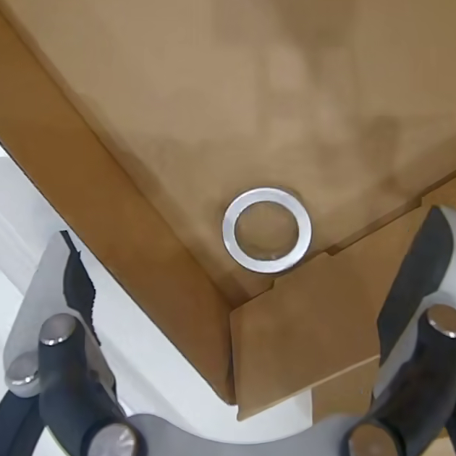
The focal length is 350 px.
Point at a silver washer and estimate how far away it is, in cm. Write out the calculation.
Position in the image: (274, 195)
Opposite edges: (222, 230), (310, 230)
Apparent size = 310 - 222 = 88 px
Physical size ≈ 4.9 cm
Depth = focal length · physical size / apparent size = 350 · 4.9 / 88 = 19.5 cm
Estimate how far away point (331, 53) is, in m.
0.173
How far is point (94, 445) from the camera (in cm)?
5.5
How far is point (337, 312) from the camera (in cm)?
17.3
